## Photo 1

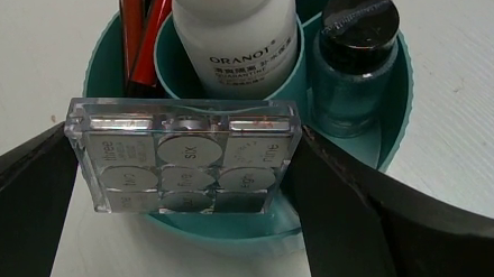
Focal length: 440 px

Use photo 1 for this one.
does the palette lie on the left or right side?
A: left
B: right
A
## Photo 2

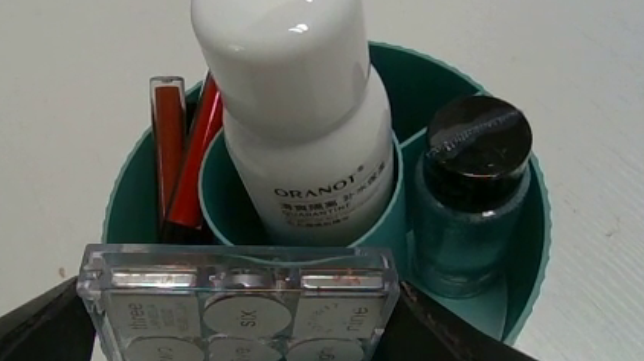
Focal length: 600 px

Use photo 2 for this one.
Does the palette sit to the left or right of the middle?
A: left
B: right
A
